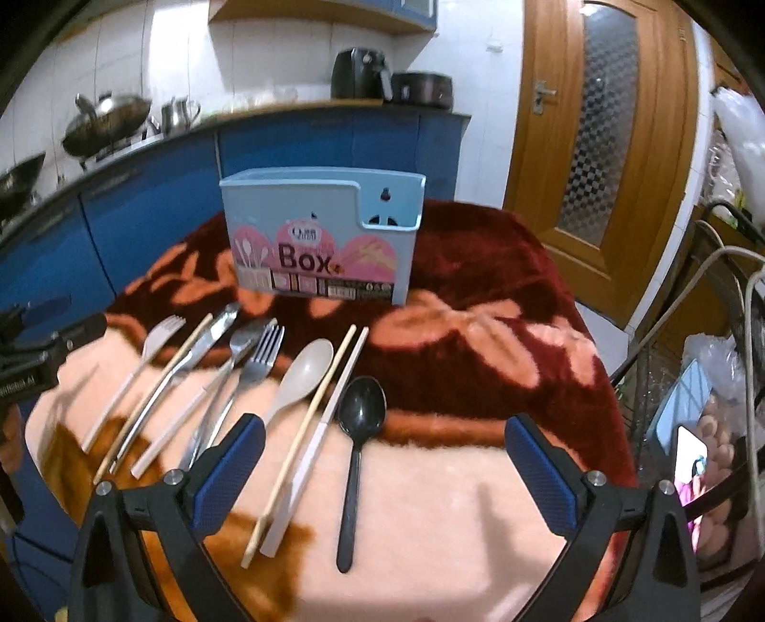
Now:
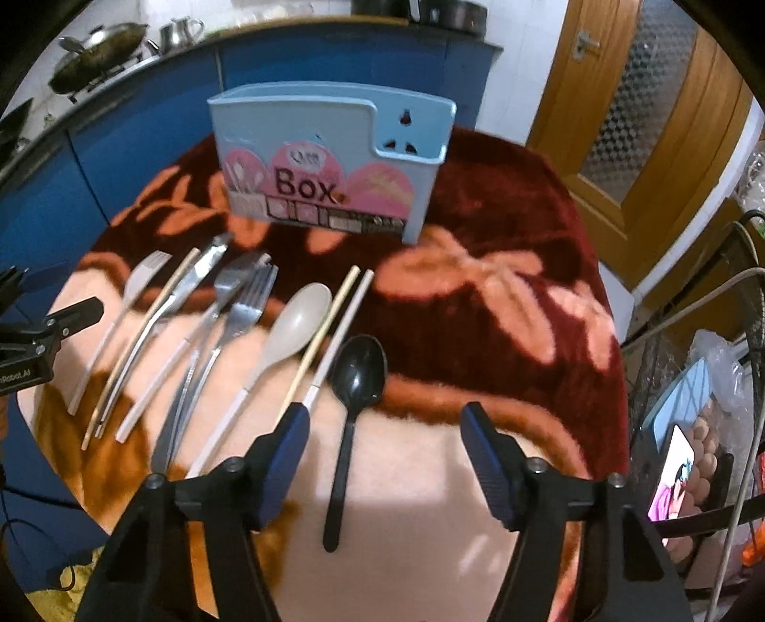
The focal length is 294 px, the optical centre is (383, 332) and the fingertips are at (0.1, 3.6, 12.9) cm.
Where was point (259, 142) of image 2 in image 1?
[264, 221]
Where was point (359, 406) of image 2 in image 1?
[363, 437]
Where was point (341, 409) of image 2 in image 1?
[347, 442]
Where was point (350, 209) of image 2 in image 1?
[345, 278]
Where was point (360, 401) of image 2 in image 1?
[365, 431]
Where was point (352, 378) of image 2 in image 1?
[357, 412]
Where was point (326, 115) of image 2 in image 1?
[319, 195]
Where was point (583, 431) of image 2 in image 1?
[578, 440]
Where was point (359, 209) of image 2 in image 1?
[353, 278]
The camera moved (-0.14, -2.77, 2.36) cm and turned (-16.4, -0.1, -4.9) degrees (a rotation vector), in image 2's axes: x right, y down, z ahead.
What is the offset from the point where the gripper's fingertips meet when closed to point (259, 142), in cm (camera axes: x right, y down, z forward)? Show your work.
Same point in image 1: (264, 221)
Lens distortion: too large to triangulate
Depth by eye ≈ 17.1 cm
Right of the camera ≈ -9.2 cm
Down from the camera ≈ -14.1 cm
From the fingertips = (right, down, depth) - fingertips = (-9.2, -14.1, 17.1) - (0.1, 3.6, 12.9) = (-9.3, -17.7, 4.2) cm
Would the fingertips close on that exact spot? no
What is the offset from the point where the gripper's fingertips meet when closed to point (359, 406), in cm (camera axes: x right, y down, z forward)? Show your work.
Same point in image 1: (363, 437)
Lens distortion: small
Corrected for the turn = (363, 437) rotated by (16.4, 0.1, 4.9) degrees = (360, 347)
Disparity in y = 347 - 406 = -59 px
Pixels from centre = 347 - 332 = 15 px
Depth = (focal length * move down - pixels from centre * move ahead) / disparity = (294 * (-2.77) - 15 * 2.36) / (-59) = (-814.38 - 35.4) / (-59) = -849.78 / (-59) = 14.4 cm
Right of the camera ≈ -1.2 cm
Down from the camera ≈ 3.8 cm
From the fingertips = (right, down, depth) - fingertips = (-1.2, 3.8, 14.4) - (0.1, 3.6, 12.9) = (-1.3, 0.2, 1.5) cm
Would the fingertips close on that exact spot? maybe
